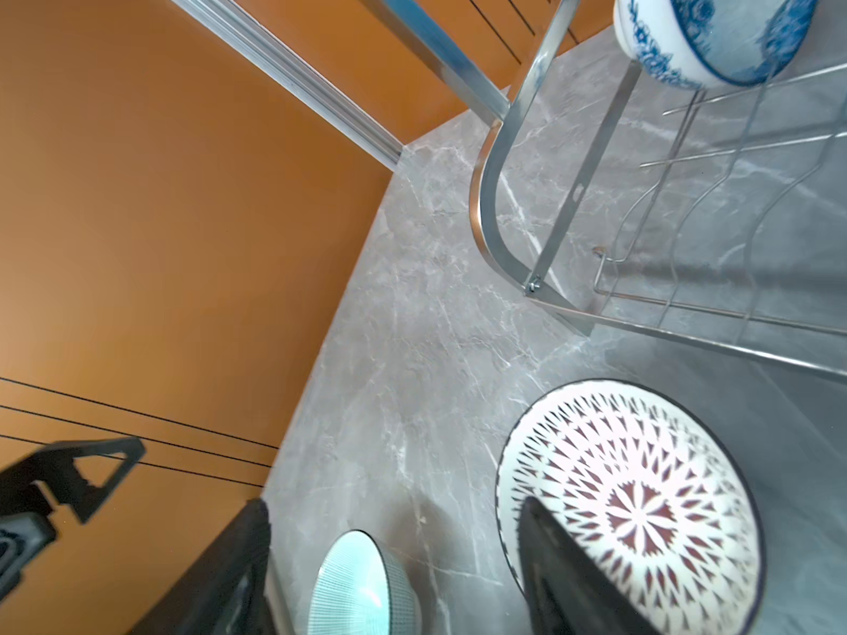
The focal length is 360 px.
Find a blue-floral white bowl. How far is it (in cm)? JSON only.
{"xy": [727, 45], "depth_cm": 21.3}
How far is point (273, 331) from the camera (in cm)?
69.8
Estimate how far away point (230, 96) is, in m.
0.636
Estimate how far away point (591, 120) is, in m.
0.353
